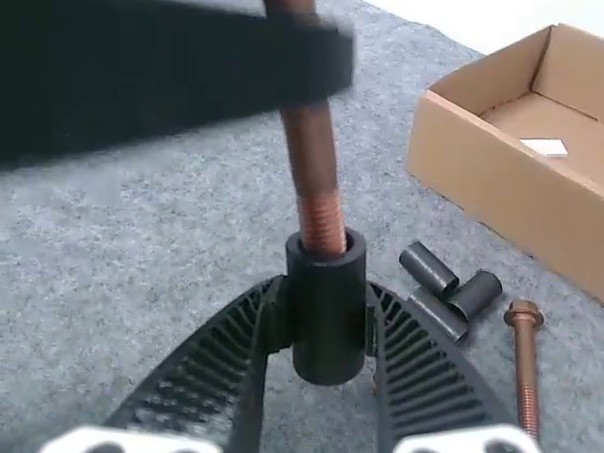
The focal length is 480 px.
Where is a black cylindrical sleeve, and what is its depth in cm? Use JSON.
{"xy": [325, 307], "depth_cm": 11.8}
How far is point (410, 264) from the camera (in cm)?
28.4
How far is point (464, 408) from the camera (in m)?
0.087
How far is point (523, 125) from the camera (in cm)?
41.2
